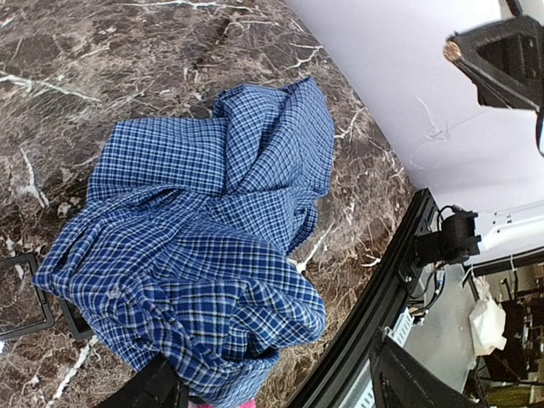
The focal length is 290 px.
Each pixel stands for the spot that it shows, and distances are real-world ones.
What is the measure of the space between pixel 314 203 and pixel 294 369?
0.774ft

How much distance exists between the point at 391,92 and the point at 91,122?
2.035 feet

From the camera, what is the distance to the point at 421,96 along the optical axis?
22.73 inches

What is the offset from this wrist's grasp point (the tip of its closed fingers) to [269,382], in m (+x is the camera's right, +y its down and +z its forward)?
(-0.001, 0.161, 0.211)

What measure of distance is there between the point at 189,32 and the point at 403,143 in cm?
54.4

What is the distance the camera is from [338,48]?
0.637 metres

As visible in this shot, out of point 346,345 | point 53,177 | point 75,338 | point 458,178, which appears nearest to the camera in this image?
point 75,338

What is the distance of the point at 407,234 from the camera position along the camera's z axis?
1.844ft

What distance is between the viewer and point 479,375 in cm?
61.6

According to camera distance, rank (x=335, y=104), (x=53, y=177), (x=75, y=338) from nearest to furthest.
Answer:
(x=75, y=338)
(x=53, y=177)
(x=335, y=104)

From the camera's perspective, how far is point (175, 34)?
0.375 metres

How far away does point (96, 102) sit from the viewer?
0.282m

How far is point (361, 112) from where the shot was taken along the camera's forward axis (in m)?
0.603

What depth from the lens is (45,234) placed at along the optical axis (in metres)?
0.219

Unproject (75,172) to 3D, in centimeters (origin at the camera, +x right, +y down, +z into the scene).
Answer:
(-19.7, -3.0, 25.2)

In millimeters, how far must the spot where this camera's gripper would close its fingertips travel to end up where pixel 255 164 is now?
214

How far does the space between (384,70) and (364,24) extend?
0.120 m

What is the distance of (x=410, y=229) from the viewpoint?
1.889 ft

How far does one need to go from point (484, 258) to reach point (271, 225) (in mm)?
743

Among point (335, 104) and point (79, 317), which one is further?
point (335, 104)

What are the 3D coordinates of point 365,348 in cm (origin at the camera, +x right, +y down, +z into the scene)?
(15.3, 23.1, 40.5)

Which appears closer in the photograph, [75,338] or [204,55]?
[75,338]

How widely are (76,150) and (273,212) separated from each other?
21.8 cm

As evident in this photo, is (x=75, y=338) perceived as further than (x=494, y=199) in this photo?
No

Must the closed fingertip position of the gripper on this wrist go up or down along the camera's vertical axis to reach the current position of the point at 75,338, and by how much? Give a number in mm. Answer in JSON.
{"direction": "down", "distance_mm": 68}

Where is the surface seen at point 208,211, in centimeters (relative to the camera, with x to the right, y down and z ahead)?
(-5.3, 0.8, 25.6)

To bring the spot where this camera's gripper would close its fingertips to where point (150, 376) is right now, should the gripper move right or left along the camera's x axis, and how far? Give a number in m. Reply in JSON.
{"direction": "left", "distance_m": 0.036}
